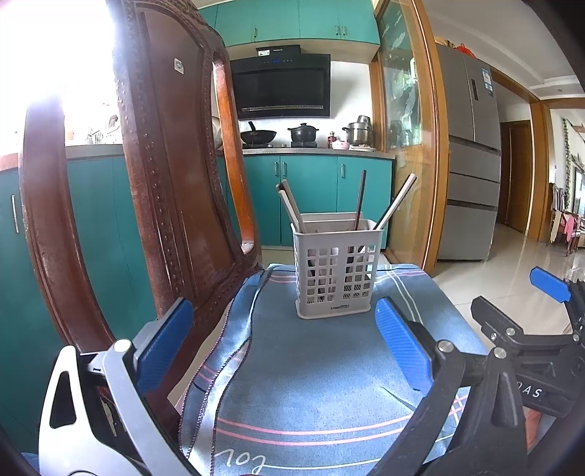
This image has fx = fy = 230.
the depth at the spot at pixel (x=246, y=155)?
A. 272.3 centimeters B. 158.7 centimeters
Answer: B
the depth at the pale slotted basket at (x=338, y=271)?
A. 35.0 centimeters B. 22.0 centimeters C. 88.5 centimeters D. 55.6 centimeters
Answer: A
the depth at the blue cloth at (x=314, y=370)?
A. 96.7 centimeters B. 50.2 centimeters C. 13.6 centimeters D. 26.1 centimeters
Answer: D
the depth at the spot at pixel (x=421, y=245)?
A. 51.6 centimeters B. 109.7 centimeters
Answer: B
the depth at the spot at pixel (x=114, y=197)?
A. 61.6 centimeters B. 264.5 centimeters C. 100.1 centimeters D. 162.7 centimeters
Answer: A
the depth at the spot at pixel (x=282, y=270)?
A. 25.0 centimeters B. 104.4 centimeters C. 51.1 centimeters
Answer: C
